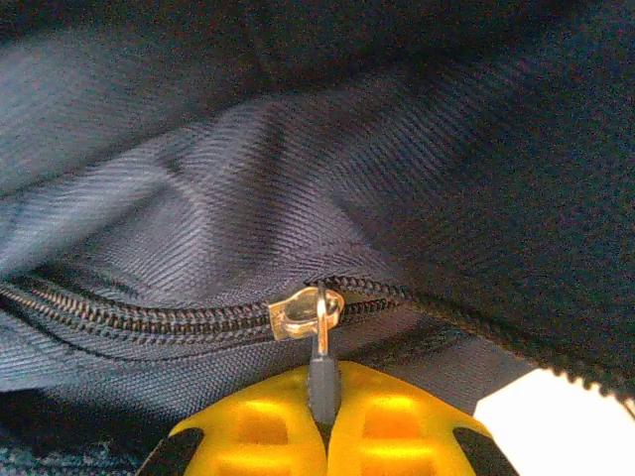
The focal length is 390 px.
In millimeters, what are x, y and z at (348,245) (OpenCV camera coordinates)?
(8, 1, 101)

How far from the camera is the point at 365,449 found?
0.191 feet

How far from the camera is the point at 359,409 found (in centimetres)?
7.0

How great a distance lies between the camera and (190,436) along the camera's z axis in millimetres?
61

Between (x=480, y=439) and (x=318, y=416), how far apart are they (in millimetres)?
26

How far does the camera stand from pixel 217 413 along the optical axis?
0.068 m

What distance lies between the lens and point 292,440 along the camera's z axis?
6.1 cm

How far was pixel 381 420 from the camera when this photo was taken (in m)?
0.071

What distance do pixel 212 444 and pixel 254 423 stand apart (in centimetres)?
1.1

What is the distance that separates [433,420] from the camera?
0.065m

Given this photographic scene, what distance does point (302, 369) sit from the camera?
3.38 inches

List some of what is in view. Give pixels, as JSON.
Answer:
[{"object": "metal slider", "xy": [303, 314]}]

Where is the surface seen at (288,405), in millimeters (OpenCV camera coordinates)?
(-5, 30, 71)
